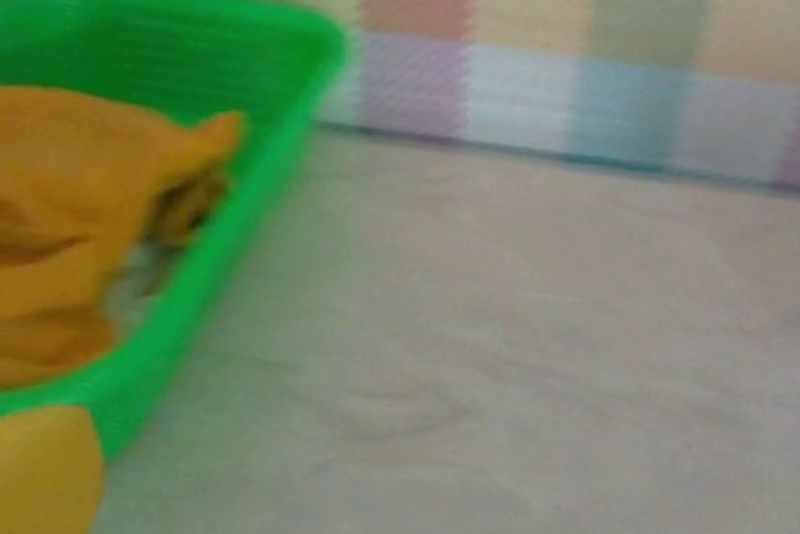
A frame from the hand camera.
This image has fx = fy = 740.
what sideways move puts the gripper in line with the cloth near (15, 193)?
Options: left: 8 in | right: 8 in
left: 8 in
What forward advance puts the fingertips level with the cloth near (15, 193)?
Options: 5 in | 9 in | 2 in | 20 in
9 in
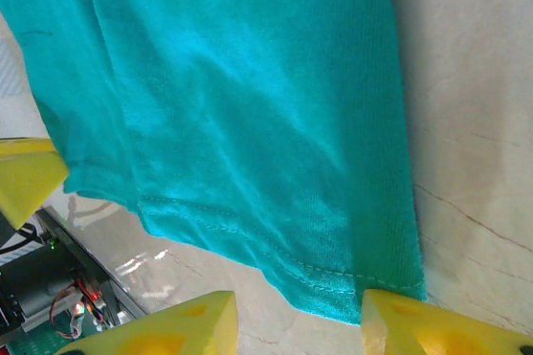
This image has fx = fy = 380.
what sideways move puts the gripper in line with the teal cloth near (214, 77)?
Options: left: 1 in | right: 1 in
left: 1 in
